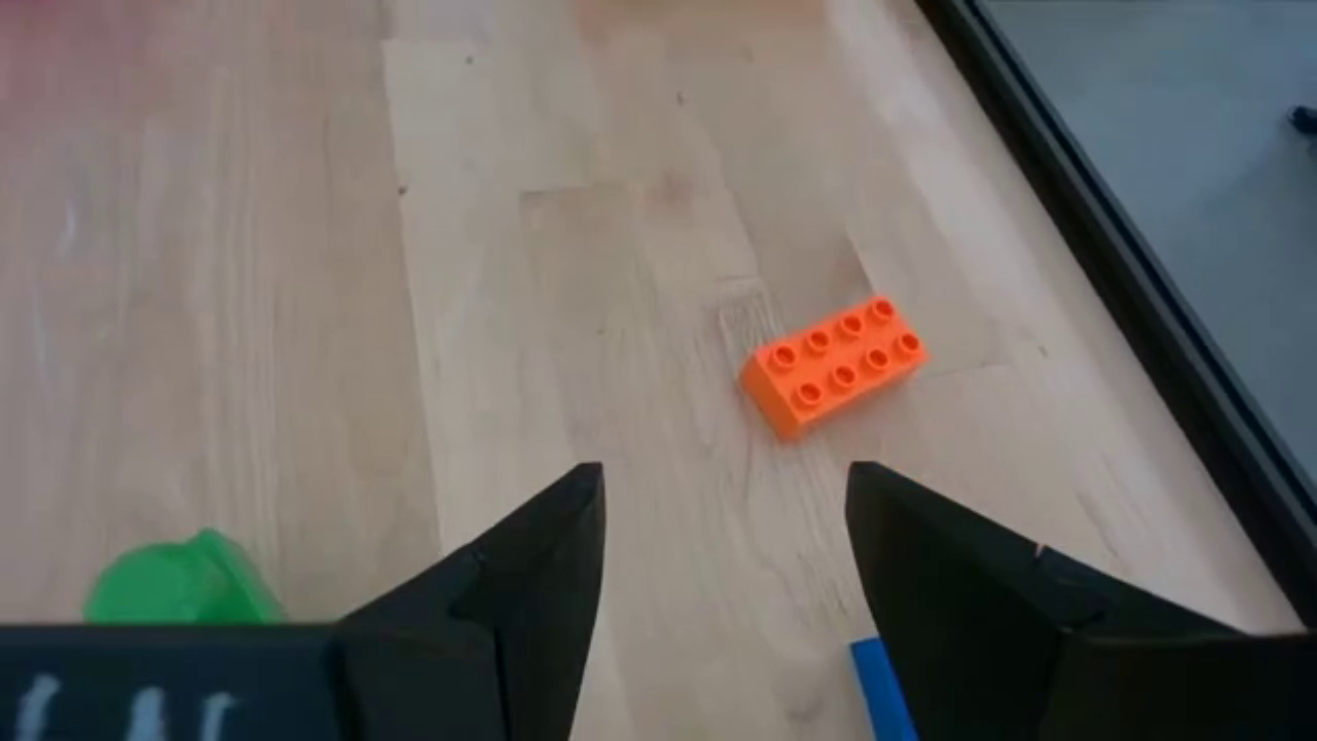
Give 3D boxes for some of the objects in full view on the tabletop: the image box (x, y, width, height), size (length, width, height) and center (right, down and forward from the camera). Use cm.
1. orange toy brick: [741, 296, 187, 144], [6.5, 3.1, 2.1], [6.4, 0.0, 24.6] cm

